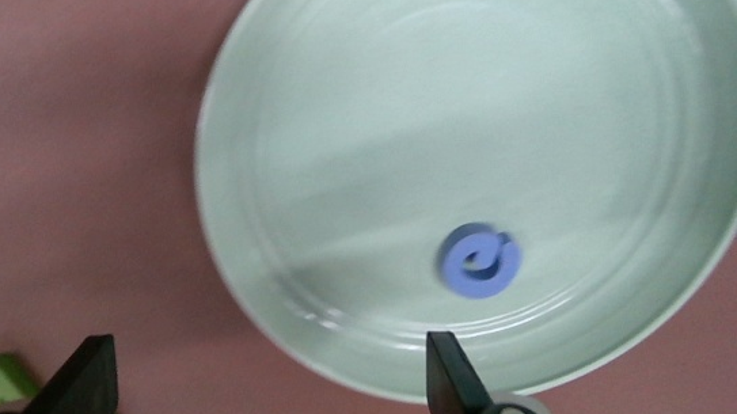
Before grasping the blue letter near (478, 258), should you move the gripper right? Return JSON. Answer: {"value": true}
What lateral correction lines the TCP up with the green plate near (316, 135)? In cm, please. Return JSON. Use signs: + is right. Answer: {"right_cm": 1.5}
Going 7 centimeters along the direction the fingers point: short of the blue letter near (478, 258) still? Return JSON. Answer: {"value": false}
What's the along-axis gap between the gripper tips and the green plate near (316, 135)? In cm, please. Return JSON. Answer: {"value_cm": 4.3}
